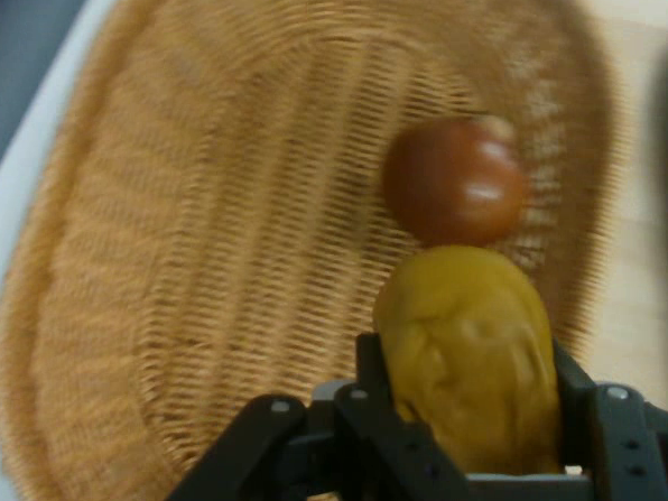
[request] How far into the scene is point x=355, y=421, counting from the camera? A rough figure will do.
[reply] 118 mm
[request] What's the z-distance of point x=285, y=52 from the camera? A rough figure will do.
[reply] 397 mm
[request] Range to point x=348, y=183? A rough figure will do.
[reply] 383 mm
